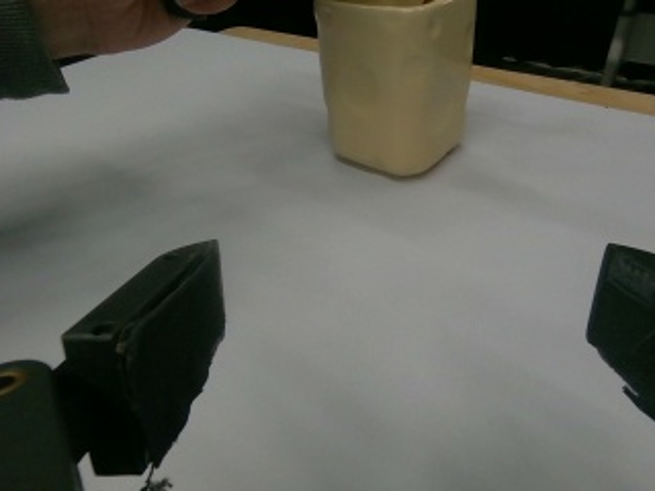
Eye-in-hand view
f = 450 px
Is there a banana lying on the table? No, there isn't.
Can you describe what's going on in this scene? A cream-colored container stands on a white tabletop with a light wooden edge. Two dark gripper fingers are spread open in the foreground, and part of a person's hand with a grayish-green sleeve shows at the upper left. The background beyond the table is mostly dark.
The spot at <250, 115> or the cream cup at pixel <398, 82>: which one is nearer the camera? The cream cup at pixel <398, 82>.
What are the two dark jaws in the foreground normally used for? Gripping and picking up objects.
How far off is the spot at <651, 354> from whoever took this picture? 7.2 centimetres.
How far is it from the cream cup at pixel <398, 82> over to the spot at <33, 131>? 36.4 centimetres.
